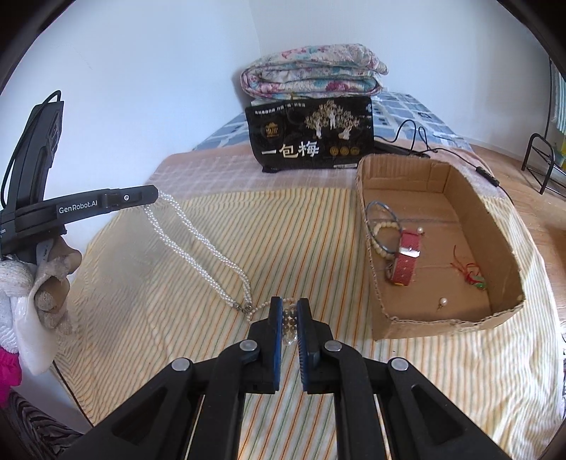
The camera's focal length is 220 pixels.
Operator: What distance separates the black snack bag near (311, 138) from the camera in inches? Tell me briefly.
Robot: Maybe 14.5 inches.
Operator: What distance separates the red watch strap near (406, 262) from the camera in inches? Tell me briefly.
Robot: Maybe 6.9 inches.
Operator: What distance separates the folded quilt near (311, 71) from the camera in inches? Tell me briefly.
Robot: Maybe 31.9 inches.
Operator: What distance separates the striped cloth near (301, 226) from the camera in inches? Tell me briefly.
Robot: Maybe 12.1 inches.
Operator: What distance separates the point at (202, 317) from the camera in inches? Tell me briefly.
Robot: Maybe 9.4 inches.
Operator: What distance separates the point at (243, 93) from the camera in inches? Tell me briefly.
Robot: Maybe 39.9 inches.
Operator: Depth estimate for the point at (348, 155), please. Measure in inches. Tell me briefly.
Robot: Somewhere near 14.6 inches.
